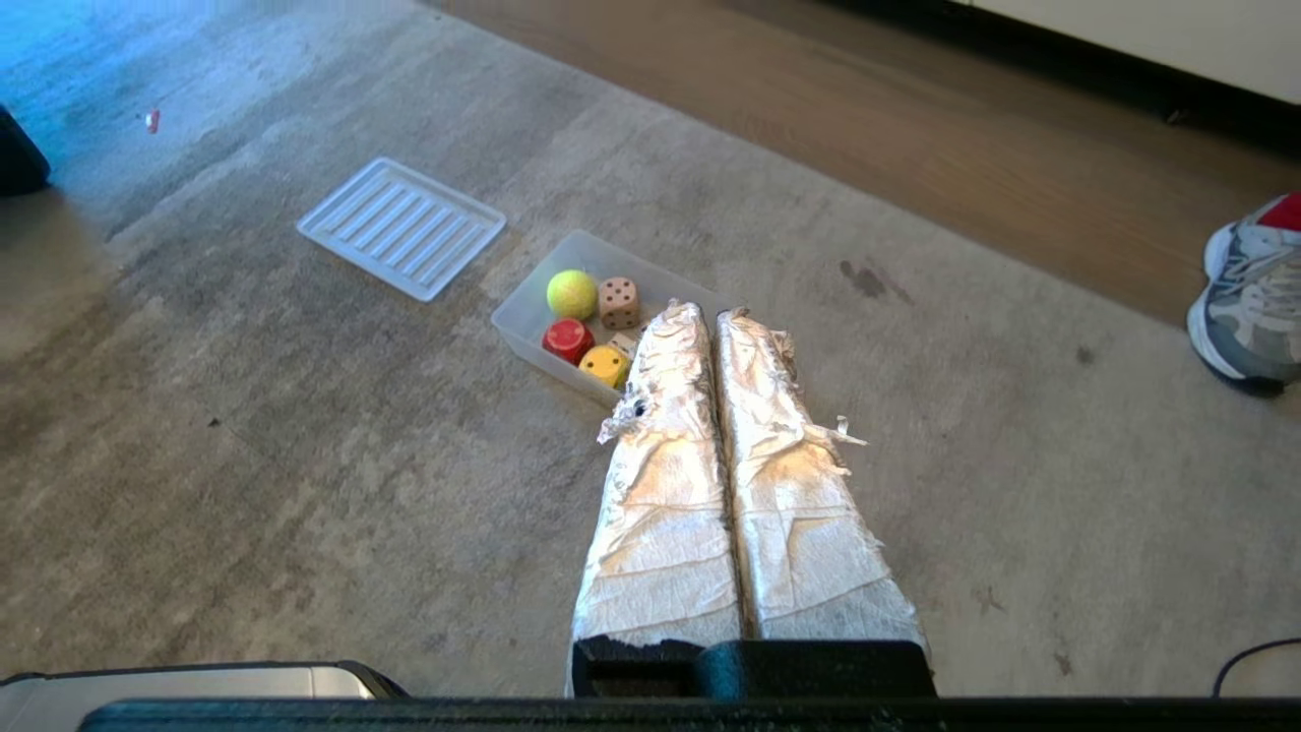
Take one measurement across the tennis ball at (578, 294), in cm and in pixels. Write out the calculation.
True span: about 6.3 cm
Endpoints: (547, 294), (597, 294)
Apparent span = 597 - 547 = 50 px
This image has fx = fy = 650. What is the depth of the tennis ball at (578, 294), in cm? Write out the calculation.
Distance = focal length * true span / apparent span = 650 * 6.3 / 50 = 81.9 cm
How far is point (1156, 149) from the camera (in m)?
1.018
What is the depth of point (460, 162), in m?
1.046
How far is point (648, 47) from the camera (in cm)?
120.3
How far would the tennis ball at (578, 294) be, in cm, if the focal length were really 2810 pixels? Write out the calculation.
Distance = focal length * true span / apparent span = 2810 * 6.3 / 50 = 354.1 cm
